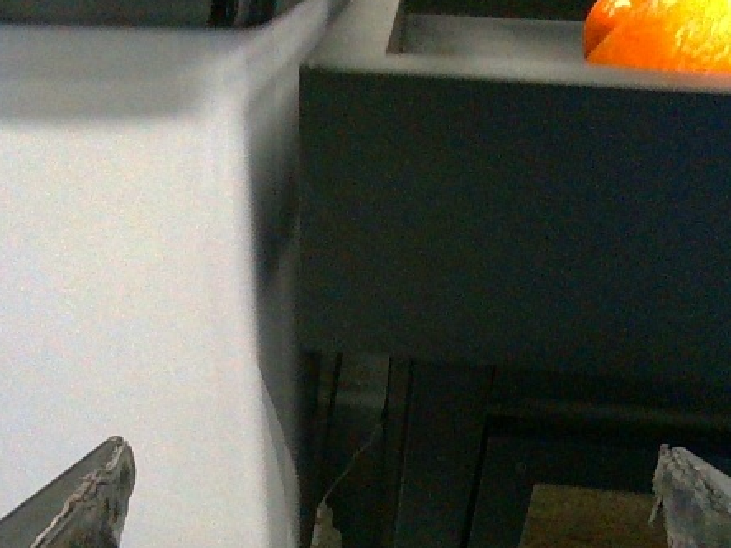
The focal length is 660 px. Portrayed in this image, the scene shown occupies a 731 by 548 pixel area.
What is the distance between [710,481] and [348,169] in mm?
119

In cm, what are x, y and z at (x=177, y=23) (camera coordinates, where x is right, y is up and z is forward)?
(-4.9, 6.5, 17.5)

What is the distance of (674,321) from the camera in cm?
19.6

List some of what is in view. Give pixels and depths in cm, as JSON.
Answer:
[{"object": "white panel", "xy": [22, 335], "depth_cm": 21.6}]

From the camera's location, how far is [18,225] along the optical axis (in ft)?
0.646

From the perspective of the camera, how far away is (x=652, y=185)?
0.590ft

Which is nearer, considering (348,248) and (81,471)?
(81,471)

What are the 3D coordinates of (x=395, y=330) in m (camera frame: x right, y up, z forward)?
(0.009, -0.018, 0.201)

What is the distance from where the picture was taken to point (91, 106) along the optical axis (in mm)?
181

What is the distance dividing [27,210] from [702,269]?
0.648 ft

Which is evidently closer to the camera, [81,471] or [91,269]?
[81,471]

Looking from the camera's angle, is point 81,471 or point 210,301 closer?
point 81,471

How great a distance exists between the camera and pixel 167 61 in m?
0.178

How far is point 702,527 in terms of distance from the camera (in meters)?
0.088

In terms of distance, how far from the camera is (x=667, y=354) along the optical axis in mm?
202

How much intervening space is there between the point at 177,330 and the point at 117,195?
0.159ft

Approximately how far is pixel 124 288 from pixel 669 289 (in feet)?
0.540

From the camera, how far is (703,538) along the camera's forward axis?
0.088 metres
